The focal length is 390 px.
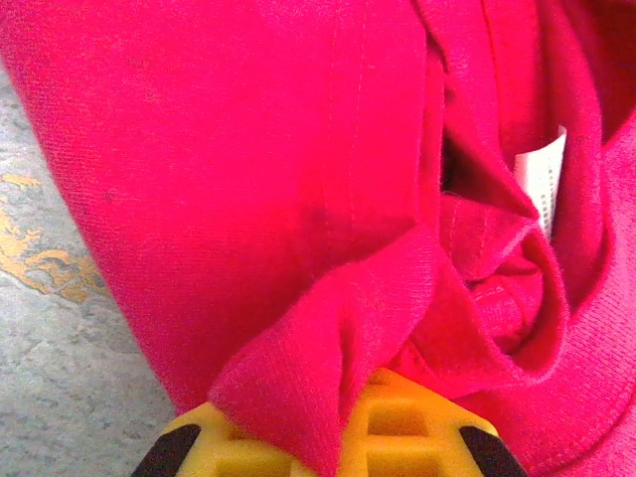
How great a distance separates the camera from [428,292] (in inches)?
2.99

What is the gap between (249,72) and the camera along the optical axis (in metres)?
0.090

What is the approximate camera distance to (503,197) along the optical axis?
90mm

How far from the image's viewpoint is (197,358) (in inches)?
3.36

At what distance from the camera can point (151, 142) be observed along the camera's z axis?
84mm

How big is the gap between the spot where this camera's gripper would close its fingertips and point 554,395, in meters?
0.056

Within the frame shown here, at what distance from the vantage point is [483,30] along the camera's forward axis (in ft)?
0.334

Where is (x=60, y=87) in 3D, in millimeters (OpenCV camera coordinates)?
(-55, -31, 80)

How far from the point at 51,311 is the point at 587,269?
0.129 meters

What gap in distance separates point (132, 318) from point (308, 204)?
4.6 centimetres

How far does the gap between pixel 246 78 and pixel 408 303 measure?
0.062 metres

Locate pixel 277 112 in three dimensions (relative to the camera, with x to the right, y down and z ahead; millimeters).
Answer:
(-10, -29, 90)

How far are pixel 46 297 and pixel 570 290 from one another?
0.126m

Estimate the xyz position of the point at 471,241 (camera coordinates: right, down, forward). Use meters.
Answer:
(0.033, 0.001, 0.086)

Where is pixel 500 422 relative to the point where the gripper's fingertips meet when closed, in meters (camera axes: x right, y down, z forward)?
(0.042, 0.010, 0.002)

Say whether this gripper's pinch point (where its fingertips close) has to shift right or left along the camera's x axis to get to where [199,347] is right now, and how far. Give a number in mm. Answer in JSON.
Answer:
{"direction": "left", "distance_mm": 28}

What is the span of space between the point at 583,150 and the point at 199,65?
0.095 metres

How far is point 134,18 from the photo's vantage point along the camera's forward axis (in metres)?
0.084

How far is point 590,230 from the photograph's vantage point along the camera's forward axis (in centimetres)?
9.8

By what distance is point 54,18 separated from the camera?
80 millimetres

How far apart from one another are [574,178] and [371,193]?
55mm
